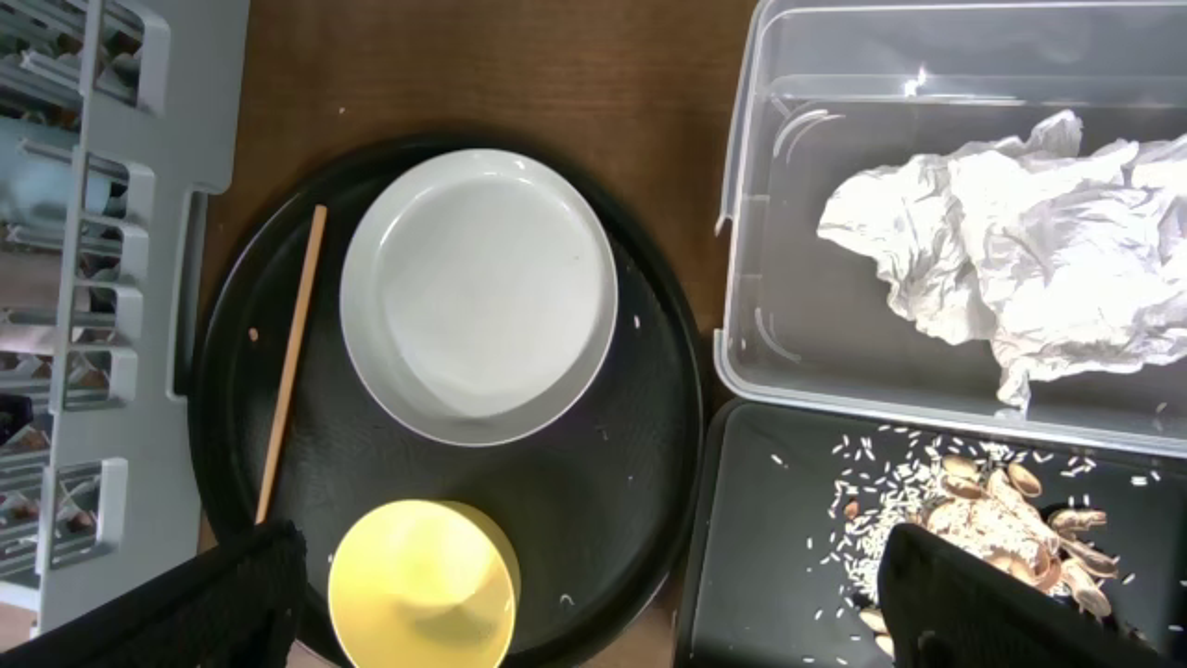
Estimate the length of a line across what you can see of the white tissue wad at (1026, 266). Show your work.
Real size: about 12.5 cm
Endpoints: (989, 143), (1060, 378)
Size in the image = sqrt((1060 - 989)^2 + (378 - 143)^2) = 245 px
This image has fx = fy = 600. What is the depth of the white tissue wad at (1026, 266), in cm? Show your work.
Depth = focal length * real size / size in the image = 600 * 12.5 / 245 = 30.6 cm
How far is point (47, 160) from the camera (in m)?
0.385
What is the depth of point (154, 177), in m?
0.393
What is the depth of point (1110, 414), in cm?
31.9
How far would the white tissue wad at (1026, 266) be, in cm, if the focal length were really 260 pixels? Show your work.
Depth = focal length * real size / size in the image = 260 * 12.5 / 245 = 13.3 cm
